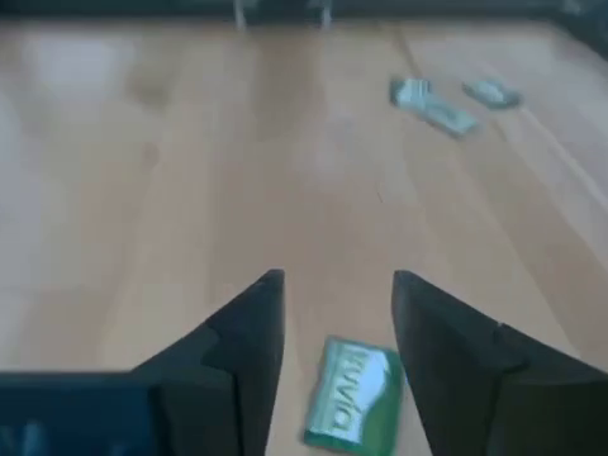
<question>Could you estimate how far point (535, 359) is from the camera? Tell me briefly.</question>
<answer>The depth is 6.3 centimetres.</answer>
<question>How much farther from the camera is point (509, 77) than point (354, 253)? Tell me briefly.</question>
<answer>About 18.3 centimetres.</answer>
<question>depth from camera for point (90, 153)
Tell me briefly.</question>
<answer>The depth is 31.4 centimetres.</answer>
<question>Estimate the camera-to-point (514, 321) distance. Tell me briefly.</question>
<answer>22.0 centimetres.</answer>
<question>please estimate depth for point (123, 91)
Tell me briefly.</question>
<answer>The depth is 38.6 centimetres.</answer>
